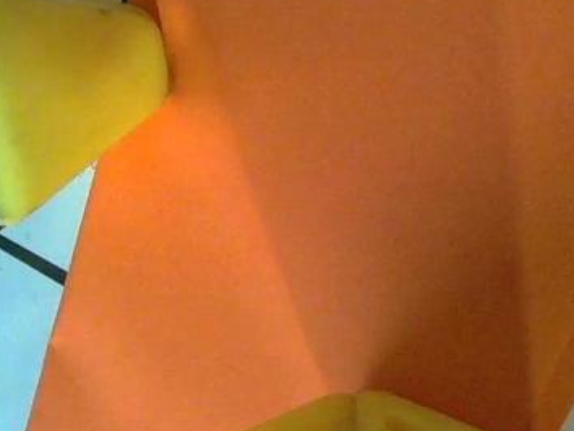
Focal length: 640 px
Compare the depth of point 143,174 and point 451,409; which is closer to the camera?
Pretty sure it's point 451,409.
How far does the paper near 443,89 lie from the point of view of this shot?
Around 8.1 cm.
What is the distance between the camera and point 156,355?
12.7 cm or so.
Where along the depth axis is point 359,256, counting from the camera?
Around 9.3 cm.
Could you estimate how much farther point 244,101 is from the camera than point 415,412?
Depth difference is 2.3 cm.
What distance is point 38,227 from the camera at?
Roughly 15.9 cm from the viewpoint.
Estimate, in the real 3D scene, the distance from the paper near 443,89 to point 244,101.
Roughly 3.6 cm in a straight line.
